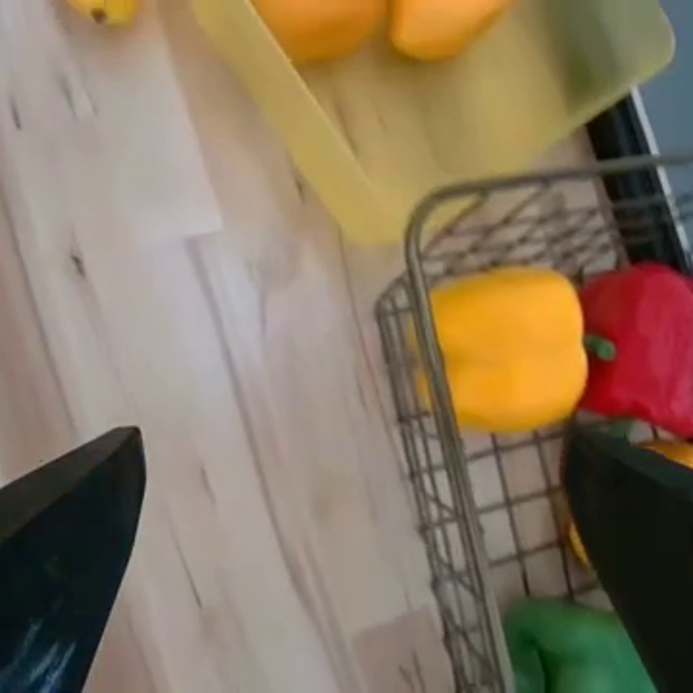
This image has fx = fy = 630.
From the camera's viewpoint, on which side of the yellow pepper seen at 509,318 is the red pepper seen at 663,384 located: right or left?
Right
Measuring horizontal pixel position from the image's left edge, is the yellow pepper seen at 509,318 nearer to that edge than the red pepper seen at 663,384?
Yes
Working up from the photo's lower edge, would the green pepper seen at 568,641 be met sooner than the yellow pepper seen at 509,318?
Yes
